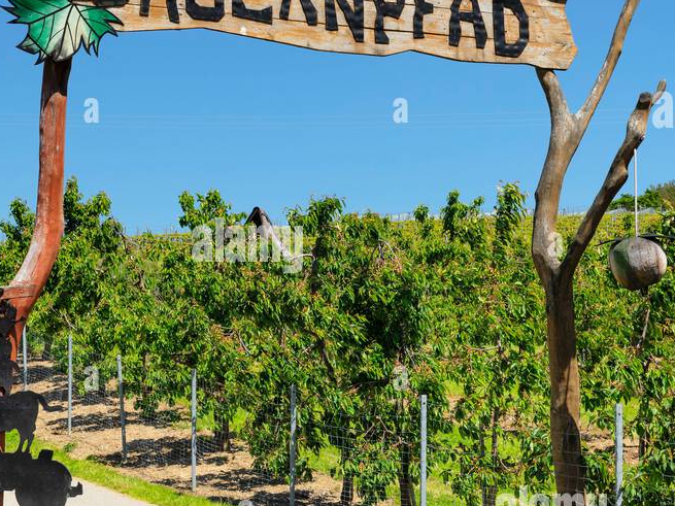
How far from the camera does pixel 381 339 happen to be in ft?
43.2

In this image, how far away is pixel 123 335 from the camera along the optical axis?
19.5 meters

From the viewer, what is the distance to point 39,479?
24.5 feet

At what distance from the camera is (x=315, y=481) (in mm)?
16990

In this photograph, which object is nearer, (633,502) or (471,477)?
(633,502)

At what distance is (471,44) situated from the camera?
372 inches

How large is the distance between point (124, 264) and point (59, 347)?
12.5ft

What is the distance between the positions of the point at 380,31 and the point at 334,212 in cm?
529

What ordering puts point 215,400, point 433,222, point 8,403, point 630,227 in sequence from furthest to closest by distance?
1. point 630,227
2. point 215,400
3. point 433,222
4. point 8,403

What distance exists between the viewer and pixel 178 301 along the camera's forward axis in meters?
19.1

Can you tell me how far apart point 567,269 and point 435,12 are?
275 centimetres

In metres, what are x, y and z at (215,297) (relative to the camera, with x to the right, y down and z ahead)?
(-2.16, 0.79, 16.70)

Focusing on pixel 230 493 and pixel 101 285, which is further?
pixel 101 285

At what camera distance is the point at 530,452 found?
36.8 feet

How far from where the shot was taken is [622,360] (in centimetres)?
1014

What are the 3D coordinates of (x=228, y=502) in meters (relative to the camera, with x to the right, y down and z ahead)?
(-1.75, 4.01, 15.00)

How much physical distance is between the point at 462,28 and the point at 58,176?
4.14m

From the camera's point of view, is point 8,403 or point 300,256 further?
point 300,256

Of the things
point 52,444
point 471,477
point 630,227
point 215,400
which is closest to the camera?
point 471,477

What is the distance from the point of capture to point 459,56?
938 centimetres

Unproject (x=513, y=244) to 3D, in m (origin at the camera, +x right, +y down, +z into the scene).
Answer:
(2.46, -0.11, 13.67)

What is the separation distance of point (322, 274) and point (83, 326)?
1114cm

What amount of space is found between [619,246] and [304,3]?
360 centimetres
